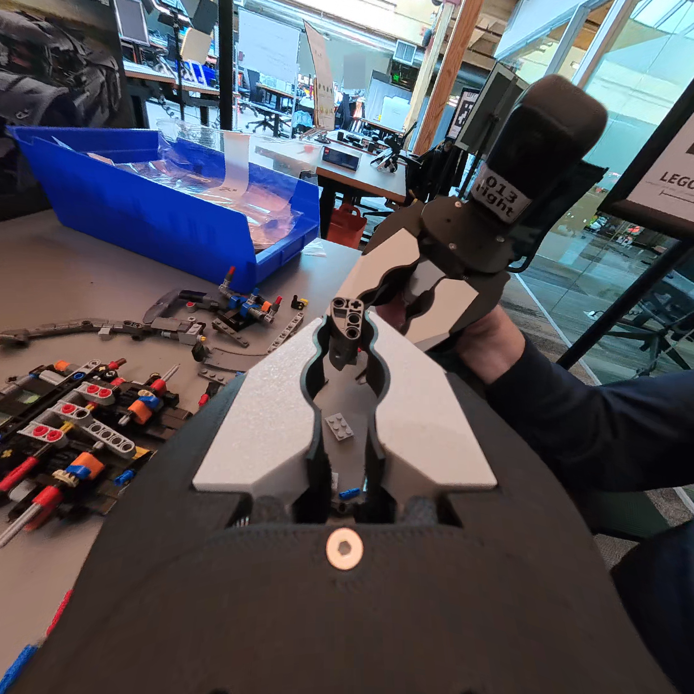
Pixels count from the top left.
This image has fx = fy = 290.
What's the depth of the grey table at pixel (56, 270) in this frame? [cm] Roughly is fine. 31 cm.
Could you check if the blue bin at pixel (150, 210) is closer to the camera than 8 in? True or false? false
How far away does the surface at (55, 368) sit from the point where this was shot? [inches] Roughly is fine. Somewhere near 8 in.
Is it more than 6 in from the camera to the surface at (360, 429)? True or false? true
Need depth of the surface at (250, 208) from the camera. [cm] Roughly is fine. About 40 cm.
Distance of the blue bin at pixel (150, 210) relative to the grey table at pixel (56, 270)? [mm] Around 116 mm, point to point.
